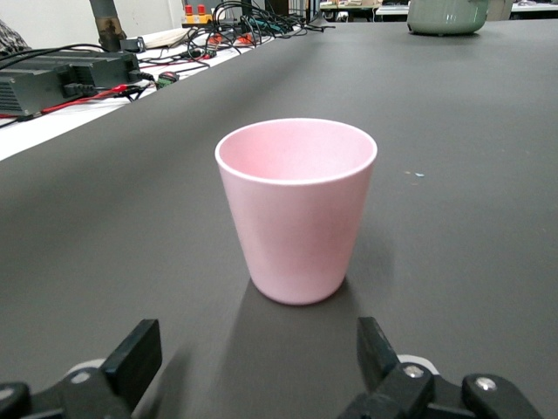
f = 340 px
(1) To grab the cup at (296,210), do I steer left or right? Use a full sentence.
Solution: Relative to the gripper, the cup at (296,210) is on the right.
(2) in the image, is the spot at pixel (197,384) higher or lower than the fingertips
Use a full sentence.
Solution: The spot at pixel (197,384) is lower in the image.
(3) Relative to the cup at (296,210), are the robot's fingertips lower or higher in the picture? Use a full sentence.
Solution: In the picture, the robot's fingertips appear lower than the cup at (296,210).
